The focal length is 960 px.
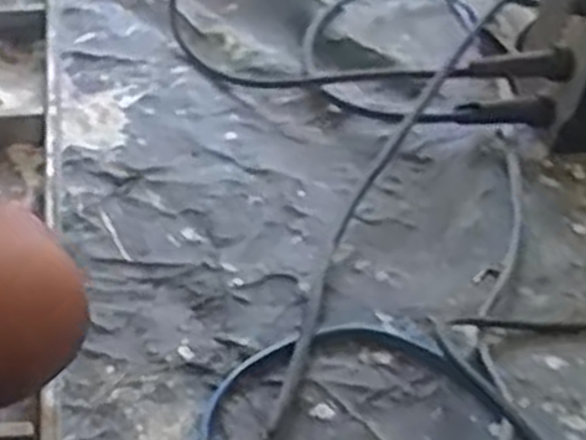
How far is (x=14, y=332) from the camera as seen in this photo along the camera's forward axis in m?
0.51

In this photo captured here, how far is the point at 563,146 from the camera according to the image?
3.075 feet

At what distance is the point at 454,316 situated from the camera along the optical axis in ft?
2.47

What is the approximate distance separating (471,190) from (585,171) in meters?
0.11

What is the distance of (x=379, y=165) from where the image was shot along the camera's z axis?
0.89 meters

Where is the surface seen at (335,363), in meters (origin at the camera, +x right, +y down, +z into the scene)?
(0.029, 0.105, 0.706)

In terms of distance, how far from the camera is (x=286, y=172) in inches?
34.05

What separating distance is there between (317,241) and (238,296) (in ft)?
0.31

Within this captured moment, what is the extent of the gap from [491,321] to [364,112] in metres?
0.26

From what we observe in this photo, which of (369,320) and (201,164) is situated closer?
(369,320)

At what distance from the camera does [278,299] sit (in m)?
0.75

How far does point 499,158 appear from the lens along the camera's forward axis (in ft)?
2.95

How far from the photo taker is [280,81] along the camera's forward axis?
3.158 feet

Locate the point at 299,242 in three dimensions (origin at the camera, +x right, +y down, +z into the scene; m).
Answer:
(0.003, 0.019, 0.801)

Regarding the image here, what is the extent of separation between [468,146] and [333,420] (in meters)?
0.34

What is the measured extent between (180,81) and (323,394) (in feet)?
1.30

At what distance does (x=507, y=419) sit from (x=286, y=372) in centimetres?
15.1

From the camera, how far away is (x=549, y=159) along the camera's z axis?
0.91 metres

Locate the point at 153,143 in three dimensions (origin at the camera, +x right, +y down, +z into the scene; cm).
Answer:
(-13.0, -7.0, 88.3)
